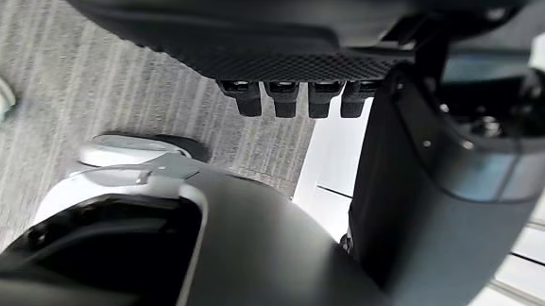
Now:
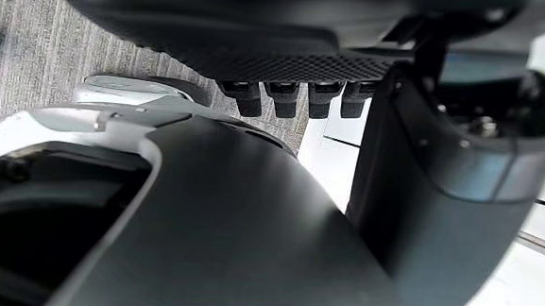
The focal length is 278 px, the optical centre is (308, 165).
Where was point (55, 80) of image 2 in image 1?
[65, 138]
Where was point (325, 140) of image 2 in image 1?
[319, 189]
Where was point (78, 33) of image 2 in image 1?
[92, 97]
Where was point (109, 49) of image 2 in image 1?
[120, 110]
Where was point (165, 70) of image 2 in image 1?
[170, 128]
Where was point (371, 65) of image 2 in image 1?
on the gripper
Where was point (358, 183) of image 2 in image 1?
on the gripper
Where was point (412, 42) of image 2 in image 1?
on the gripper
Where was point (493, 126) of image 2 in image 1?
on the gripper
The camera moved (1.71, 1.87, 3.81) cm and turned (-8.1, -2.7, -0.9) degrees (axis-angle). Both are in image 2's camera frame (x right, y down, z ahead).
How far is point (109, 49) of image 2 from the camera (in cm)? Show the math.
Match in image 1: (120, 110)
Lens distortion: small
Corrected for the turn = (120, 110) rotated by (8.1, 2.7, 0.9) degrees = (133, 67)
Shift in x = 133 - 109 = 24 px
Pixels from centre = 133 - 308 = -175 px
Depth = (focal length · move right - pixels from centre · move ahead) / shift = (278 · 1.71 - (-175) · 3.81) / 24 = (475.38 - (-666.75)) / 24 = 1142.13 / 24 = 47.6 cm
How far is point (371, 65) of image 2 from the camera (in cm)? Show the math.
Match in image 1: it moves with the camera, so can't triangulate
Depth by eye ≈ 7.5 cm
